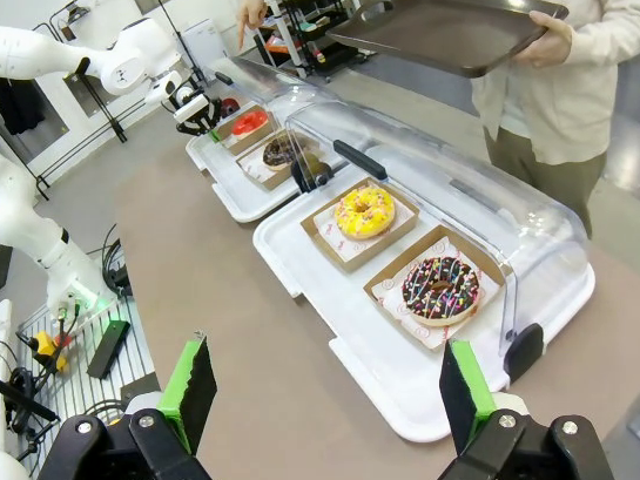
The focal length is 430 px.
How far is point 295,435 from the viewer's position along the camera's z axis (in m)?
0.470

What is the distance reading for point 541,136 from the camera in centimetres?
69.0

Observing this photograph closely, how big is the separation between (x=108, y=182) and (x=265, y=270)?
9.734ft

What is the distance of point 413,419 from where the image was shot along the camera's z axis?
426 millimetres

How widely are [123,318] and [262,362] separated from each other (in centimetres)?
54.6

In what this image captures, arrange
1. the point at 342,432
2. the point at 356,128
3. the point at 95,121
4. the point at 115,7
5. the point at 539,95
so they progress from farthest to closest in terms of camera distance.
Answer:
the point at 95,121 > the point at 115,7 > the point at 539,95 > the point at 356,128 > the point at 342,432

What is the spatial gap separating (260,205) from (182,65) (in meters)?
0.387

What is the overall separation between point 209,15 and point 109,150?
1650 millimetres

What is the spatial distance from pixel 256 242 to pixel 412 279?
0.275m

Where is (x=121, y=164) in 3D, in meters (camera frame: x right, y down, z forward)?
(-1.661, -0.628, 3.269)

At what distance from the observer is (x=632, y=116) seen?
5.850ft

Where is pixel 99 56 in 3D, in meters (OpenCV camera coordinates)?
(-0.480, -0.399, 0.782)

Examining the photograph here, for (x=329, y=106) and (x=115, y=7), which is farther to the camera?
(x=115, y=7)

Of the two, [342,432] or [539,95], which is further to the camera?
[539,95]

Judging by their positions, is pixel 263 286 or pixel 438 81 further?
pixel 438 81

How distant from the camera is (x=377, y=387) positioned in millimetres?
455

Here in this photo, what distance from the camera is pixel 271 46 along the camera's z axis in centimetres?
330.6

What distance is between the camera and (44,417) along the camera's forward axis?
25.69 inches

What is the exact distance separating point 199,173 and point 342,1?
2623 mm

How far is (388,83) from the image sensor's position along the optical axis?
9.110ft

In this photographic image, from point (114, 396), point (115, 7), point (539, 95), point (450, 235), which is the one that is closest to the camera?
point (450, 235)

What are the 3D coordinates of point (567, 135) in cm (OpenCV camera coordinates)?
(44.3, -18.4, 65.5)

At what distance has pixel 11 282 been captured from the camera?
8.798 feet
